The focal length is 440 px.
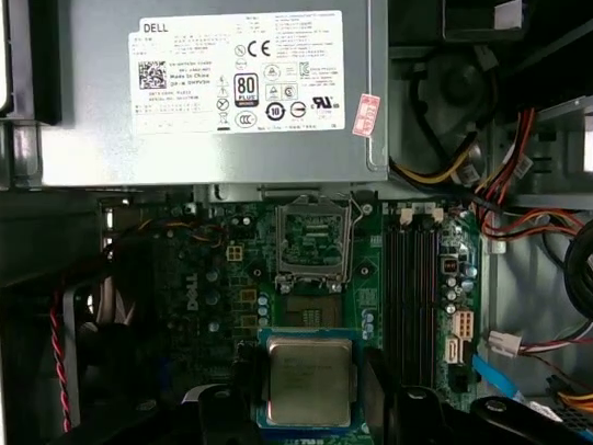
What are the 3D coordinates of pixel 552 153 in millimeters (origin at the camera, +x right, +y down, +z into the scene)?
(181, -48, 305)

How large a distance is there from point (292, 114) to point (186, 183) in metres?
0.05

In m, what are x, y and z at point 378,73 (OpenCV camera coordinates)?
(0.030, -0.054, 0.157)

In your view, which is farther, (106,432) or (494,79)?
(494,79)

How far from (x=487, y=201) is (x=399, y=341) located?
11.3 cm

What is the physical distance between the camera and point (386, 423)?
4.57 inches

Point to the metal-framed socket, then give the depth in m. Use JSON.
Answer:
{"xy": [316, 240], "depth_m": 0.302}

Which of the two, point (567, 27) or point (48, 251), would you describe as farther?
point (567, 27)

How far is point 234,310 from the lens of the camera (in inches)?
12.03

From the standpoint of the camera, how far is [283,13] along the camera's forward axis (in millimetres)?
156

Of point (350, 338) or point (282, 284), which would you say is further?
point (282, 284)

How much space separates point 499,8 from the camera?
161 mm

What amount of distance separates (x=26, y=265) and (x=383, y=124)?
0.15 metres

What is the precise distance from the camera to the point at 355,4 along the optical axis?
0.16 metres

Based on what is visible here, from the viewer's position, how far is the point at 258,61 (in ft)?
0.52

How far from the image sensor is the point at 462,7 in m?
0.16

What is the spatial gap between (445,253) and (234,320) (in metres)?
0.15

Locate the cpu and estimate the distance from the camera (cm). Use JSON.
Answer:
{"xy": [309, 380], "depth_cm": 15.6}

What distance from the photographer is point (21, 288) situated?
0.527ft

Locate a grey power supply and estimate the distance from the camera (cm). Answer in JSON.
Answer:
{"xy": [219, 76], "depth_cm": 15.8}
